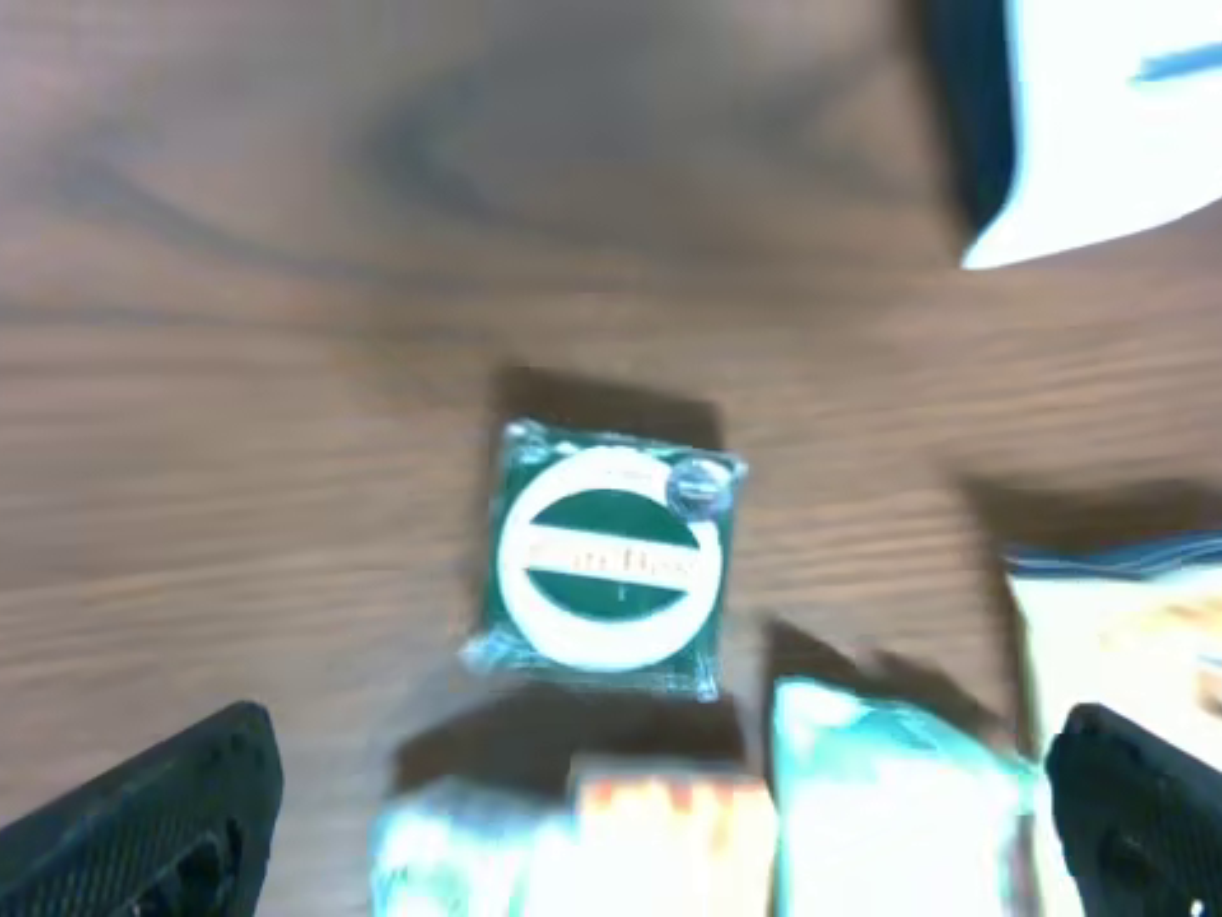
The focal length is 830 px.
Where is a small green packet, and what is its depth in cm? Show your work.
Location: (609, 546)
Opposite edges: (588, 682), (620, 437)
Apparent span = sqrt((620 - 588)^2 + (682 - 437)^2) = 247 px
True span: about 6.4 cm
Distance = focal length * true span / apparent span = 830 * 6.4 / 247 = 21.5 cm
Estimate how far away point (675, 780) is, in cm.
21.3
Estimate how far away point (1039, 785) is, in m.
0.232
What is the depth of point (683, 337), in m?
0.244
